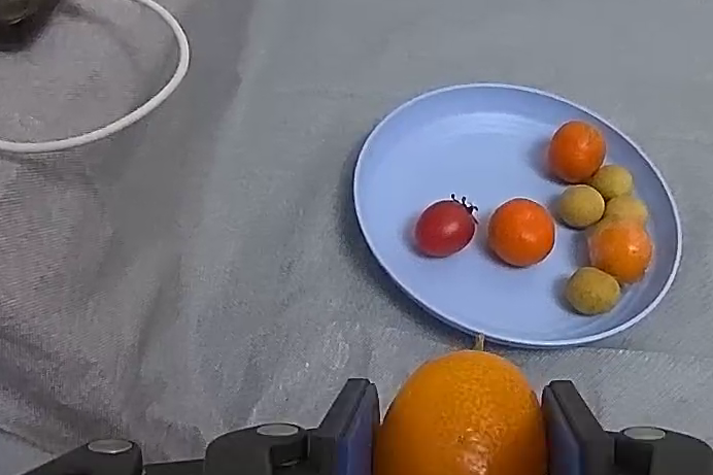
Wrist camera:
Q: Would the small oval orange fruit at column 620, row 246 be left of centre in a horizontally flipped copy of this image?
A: Yes
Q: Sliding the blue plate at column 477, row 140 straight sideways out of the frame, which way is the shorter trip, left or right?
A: Right
